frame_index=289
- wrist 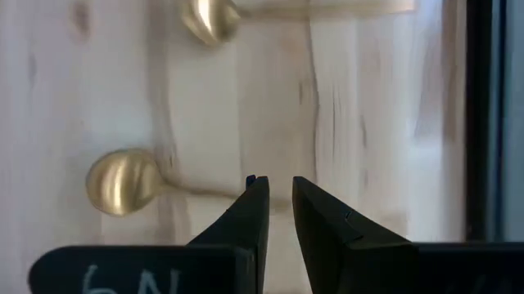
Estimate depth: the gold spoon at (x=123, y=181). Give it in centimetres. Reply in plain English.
I'd estimate 16.5 cm.
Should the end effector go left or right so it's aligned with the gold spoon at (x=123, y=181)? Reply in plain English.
For the gold spoon at (x=123, y=181), it's left.
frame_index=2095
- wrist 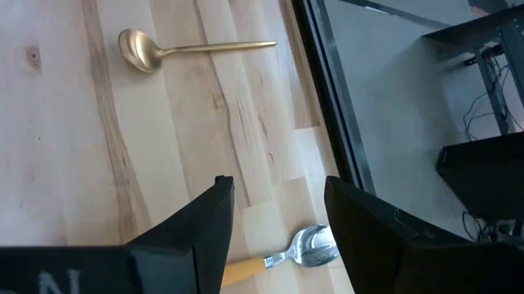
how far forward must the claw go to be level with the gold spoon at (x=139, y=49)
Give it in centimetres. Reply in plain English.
About 14.3 cm, forward only.
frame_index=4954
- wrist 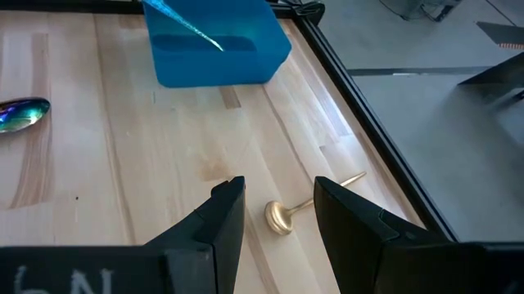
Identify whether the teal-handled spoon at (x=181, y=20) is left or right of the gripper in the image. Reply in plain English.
Left, that's it.
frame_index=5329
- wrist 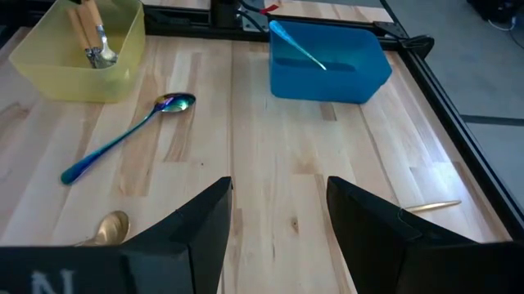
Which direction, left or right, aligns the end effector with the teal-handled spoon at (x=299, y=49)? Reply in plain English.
Should be right.
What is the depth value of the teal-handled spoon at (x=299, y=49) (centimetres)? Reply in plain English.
About 44.9 cm from the camera.
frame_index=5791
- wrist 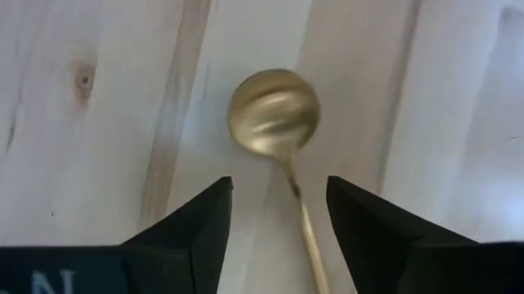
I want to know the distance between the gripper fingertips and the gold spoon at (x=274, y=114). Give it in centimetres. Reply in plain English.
The gap is 3.2 cm.
